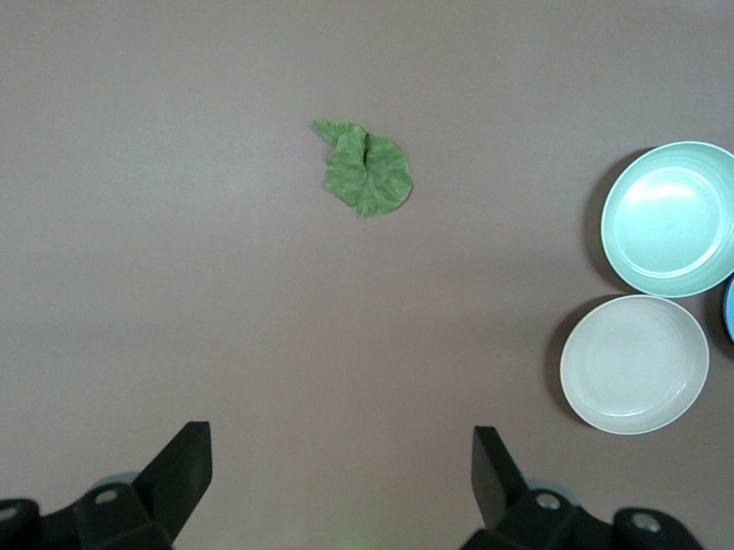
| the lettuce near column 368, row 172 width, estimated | 106 mm |
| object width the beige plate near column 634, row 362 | 199 mm |
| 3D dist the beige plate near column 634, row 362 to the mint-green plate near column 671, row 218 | 201 mm |
